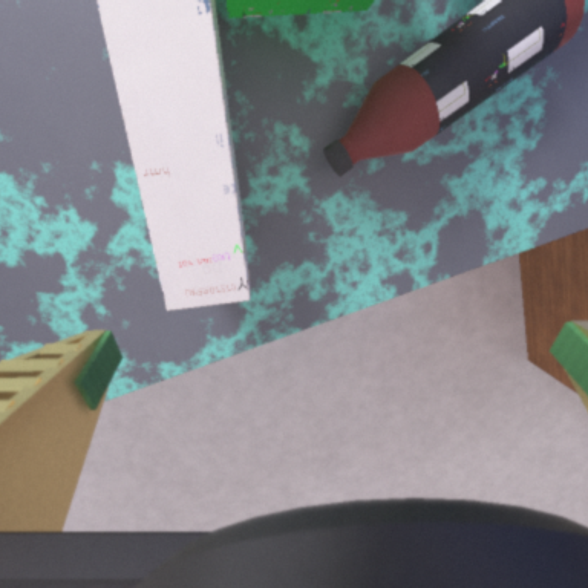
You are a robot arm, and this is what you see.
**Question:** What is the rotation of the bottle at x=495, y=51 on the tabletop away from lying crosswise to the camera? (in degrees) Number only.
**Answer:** 34

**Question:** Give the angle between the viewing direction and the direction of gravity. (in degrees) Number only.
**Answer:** 22

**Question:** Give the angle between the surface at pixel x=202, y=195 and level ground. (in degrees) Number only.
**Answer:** 0

